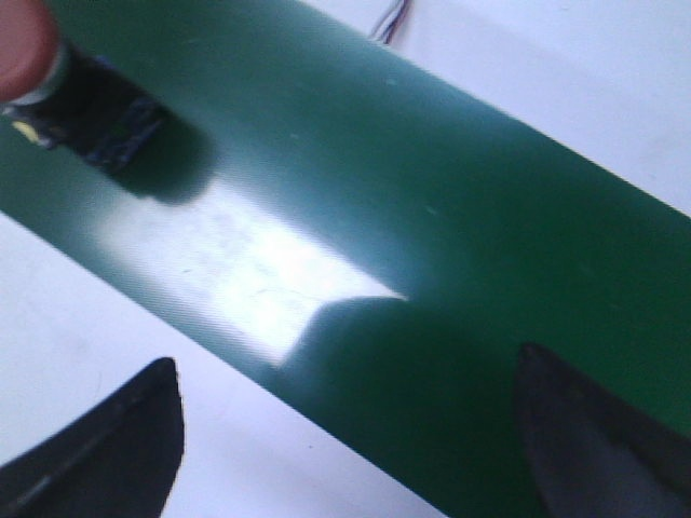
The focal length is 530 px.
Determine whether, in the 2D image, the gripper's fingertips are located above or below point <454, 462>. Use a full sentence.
The gripper's fingertips appear above point <454, 462> in the 2D image.
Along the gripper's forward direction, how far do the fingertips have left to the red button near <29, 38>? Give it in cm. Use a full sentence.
Depth-wise, along the approach, the red button near <29, 38> lies in front of the fingers by 5.3 cm.
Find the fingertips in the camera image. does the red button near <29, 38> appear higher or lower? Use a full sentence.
In the camera image, the red button near <29, 38> appears higher than the fingertips.
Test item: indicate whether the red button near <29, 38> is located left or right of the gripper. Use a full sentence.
Relative to the end effector, the red button near <29, 38> falls on the left.
